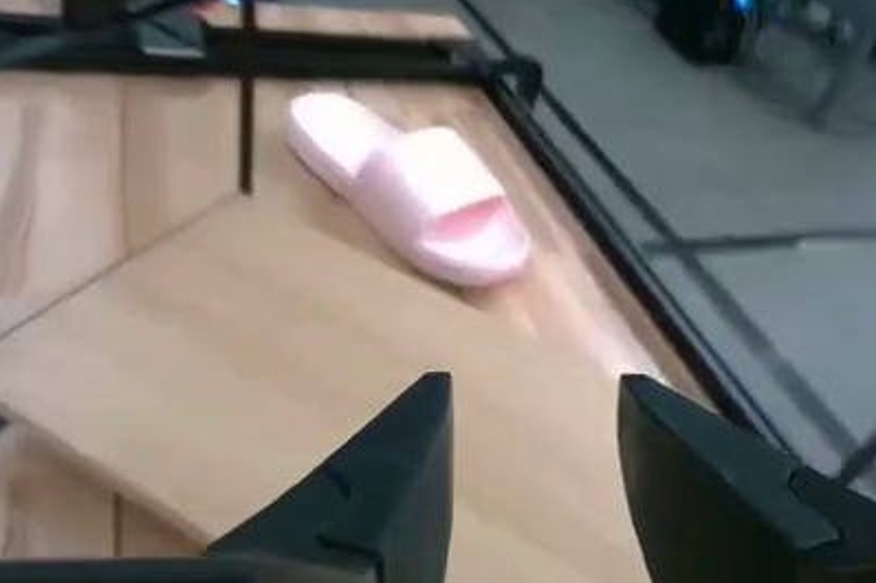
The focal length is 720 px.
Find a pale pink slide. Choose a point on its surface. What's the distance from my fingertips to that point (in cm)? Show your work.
Where the fingertips would meet: pixel (554, 401), depth ≈ 10.9 cm
Pale pink slide: pixel (412, 177), depth ≈ 51.6 cm
Ahead = object depth - fingertip depth = 51.6 - 10.9 = 40.7 cm
Right of the fingertips ≈ -6.3 cm
Down from the fingertips ≈ -9.2 cm
Distance = sqrt(ahead^2 + right^2 + down^2) = sqrt(40.7^2 + (-6.3)^2 + (-9.2)^2) = 42.2 cm
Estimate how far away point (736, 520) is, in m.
0.067
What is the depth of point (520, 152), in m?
0.685
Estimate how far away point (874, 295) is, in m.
2.327
